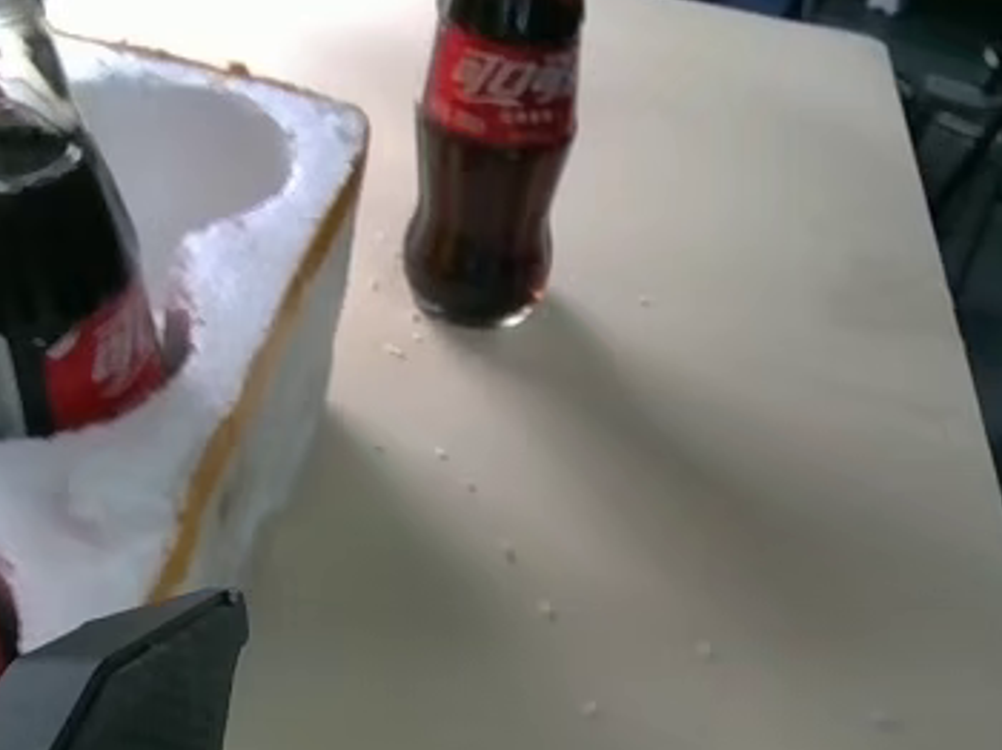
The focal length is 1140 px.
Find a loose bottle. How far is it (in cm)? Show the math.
Location: (485, 124)
Edges: (424, 79), (578, 94)
Size in the image = sqrt((578 - 424)^2 + (94 - 79)^2) = 155 px
Actual size: about 5.1 cm
Distance = focal length * actual size / size in the image = 1140 * 5.1 / 155 = 37.5 cm
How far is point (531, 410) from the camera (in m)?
0.39
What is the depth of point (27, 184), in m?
0.20
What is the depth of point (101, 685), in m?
0.07
